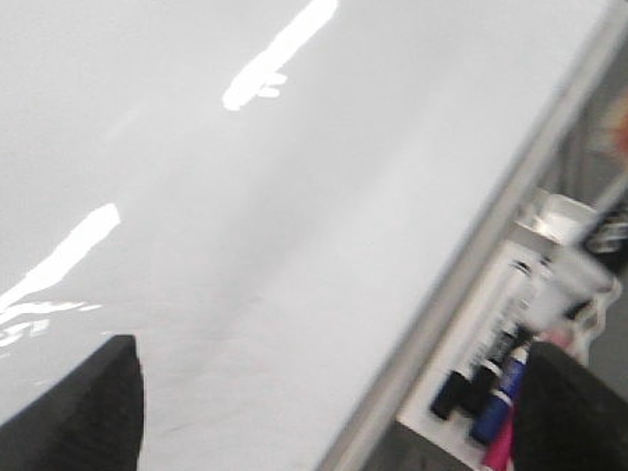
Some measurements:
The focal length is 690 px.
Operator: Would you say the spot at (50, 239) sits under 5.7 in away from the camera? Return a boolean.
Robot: false
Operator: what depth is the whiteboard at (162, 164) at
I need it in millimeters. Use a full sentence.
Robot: In camera coordinates, the whiteboard at (162, 164) has a depth of 284 mm.
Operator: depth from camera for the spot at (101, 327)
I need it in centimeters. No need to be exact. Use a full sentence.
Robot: Looking through the camera, the spot at (101, 327) is about 27 cm away.
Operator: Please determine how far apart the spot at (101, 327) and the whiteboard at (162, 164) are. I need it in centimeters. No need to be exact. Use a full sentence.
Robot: The actual distance between the spot at (101, 327) and the whiteboard at (162, 164) is close to 7 cm.
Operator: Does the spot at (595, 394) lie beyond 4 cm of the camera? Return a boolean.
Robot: true
